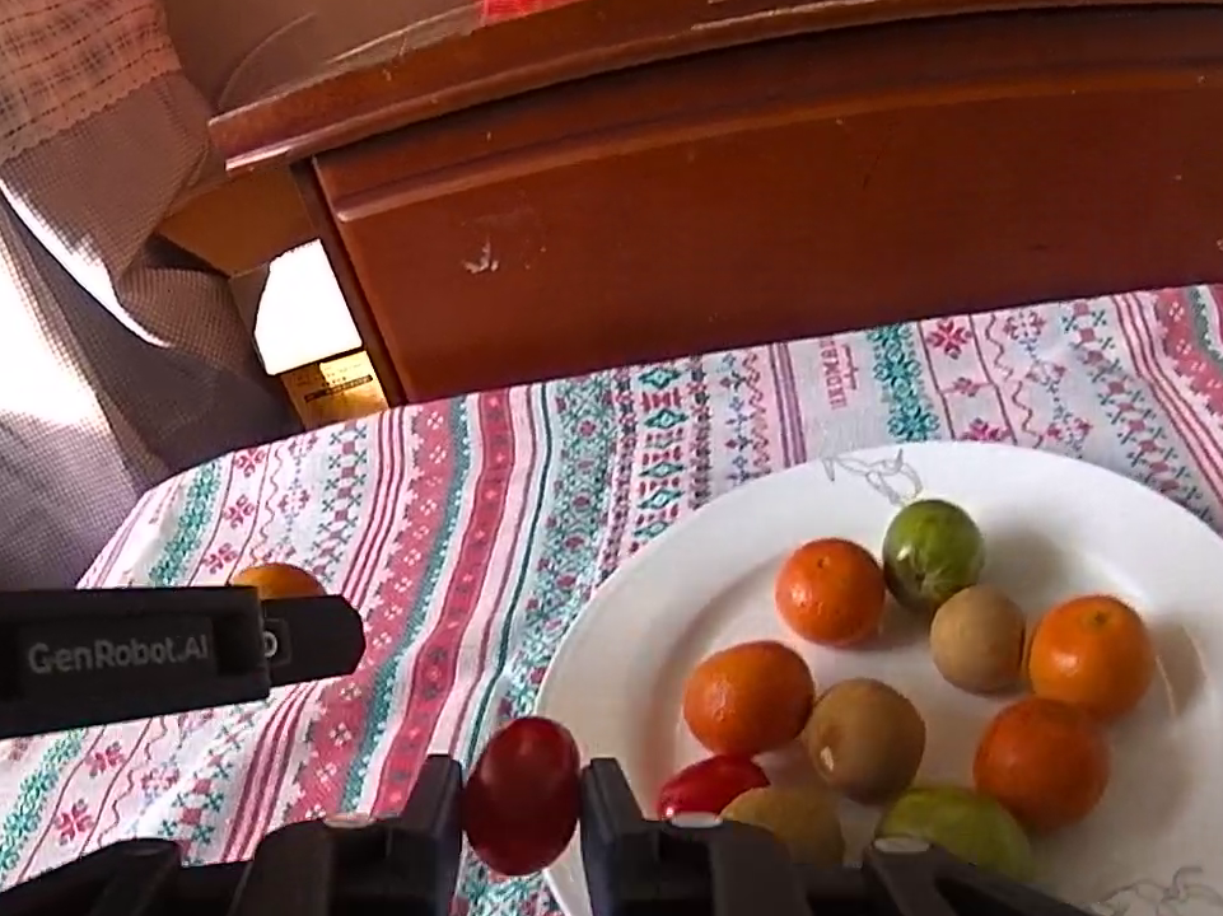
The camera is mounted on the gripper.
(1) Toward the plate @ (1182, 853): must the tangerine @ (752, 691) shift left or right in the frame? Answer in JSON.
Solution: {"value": "right"}
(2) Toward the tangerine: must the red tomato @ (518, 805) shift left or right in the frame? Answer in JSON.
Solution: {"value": "right"}
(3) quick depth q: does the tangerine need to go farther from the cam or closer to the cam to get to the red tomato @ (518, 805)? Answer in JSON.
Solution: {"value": "closer"}
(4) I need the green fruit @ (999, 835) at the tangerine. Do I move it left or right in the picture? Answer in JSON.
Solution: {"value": "left"}
